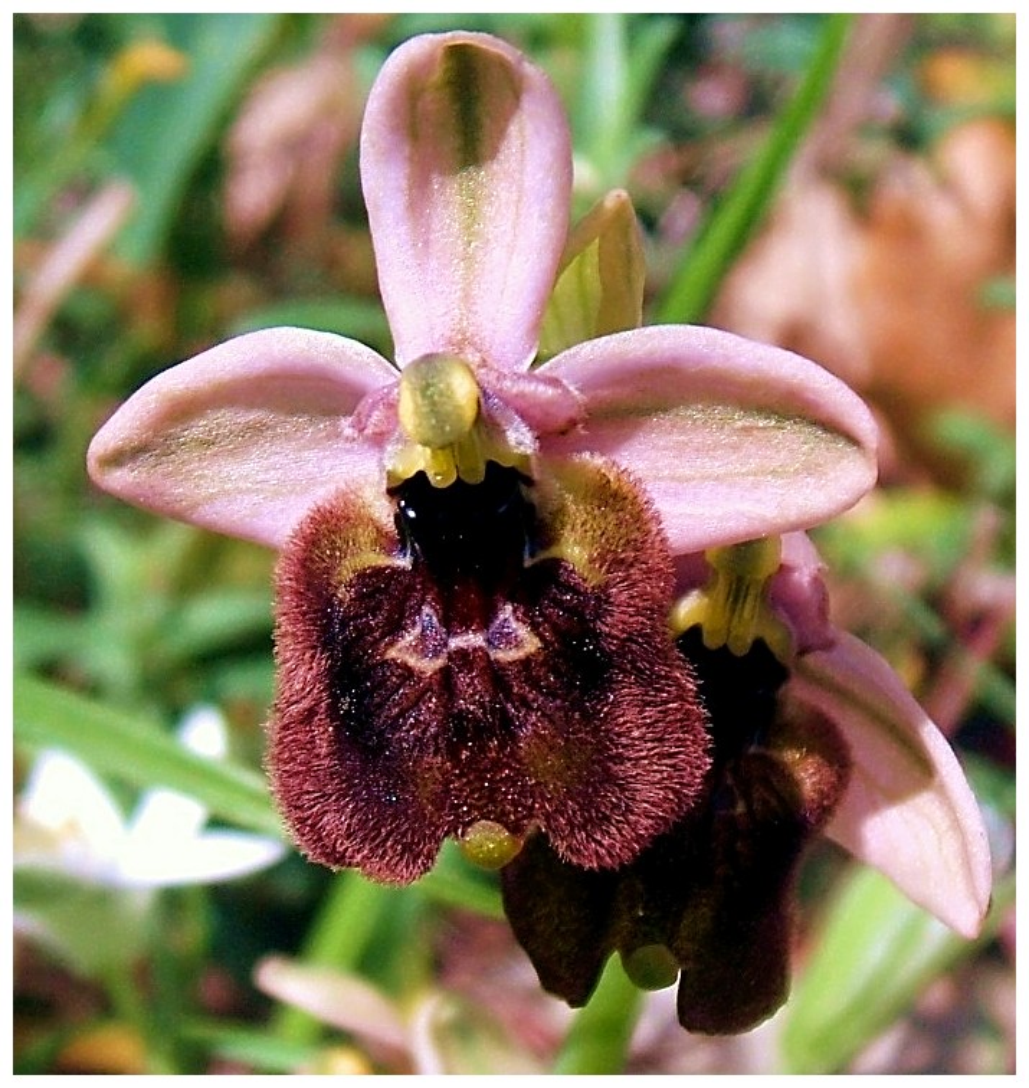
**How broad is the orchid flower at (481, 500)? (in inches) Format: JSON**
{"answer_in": 0.9}

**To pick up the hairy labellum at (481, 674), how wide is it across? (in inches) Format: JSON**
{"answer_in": 0.5}

